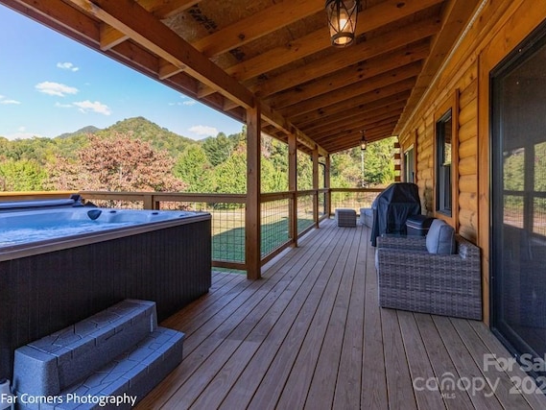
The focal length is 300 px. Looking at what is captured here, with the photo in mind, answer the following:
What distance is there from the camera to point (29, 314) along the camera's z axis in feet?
4.98

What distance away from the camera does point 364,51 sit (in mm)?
3306

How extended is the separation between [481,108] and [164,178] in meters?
11.4

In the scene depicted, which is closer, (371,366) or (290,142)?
(371,366)

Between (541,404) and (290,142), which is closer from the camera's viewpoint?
(541,404)

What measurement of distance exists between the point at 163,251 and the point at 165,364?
105 centimetres

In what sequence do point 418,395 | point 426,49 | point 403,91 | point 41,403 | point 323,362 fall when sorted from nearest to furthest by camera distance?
point 41,403, point 418,395, point 323,362, point 426,49, point 403,91

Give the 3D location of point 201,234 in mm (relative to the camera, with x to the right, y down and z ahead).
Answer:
(-761, 318, 3188)

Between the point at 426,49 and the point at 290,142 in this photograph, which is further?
the point at 290,142

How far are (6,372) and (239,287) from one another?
224cm

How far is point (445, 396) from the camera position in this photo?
1.58m

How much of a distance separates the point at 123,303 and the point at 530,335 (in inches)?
102

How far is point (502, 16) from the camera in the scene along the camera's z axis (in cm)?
202

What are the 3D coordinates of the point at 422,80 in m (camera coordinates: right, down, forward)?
(2.09, -1.74, 4.13)

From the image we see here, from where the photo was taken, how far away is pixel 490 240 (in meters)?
2.27

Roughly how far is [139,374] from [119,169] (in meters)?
11.2

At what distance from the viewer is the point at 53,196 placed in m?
4.77

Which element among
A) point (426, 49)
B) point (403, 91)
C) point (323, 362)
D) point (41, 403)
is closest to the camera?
point (41, 403)

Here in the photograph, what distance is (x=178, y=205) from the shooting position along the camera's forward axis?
6287mm

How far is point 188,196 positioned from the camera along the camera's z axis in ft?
13.6

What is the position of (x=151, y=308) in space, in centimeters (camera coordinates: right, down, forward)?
(-81, 69, 198)

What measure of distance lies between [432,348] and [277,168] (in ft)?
56.6

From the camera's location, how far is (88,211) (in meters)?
3.95
